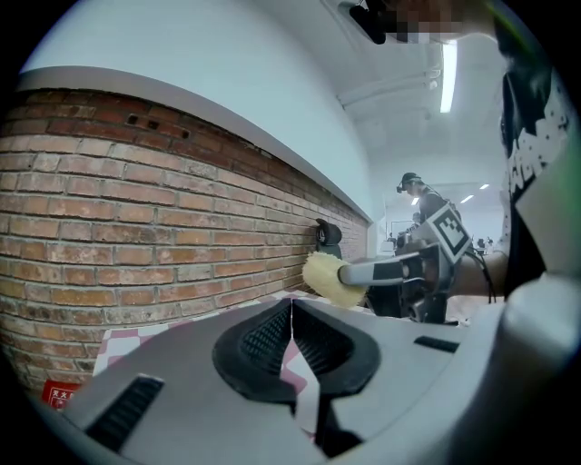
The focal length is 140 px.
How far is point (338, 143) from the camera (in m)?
1.076
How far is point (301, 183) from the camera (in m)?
0.865
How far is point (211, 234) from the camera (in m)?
0.446
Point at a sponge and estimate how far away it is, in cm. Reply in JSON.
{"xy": [321, 267], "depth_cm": 17.7}
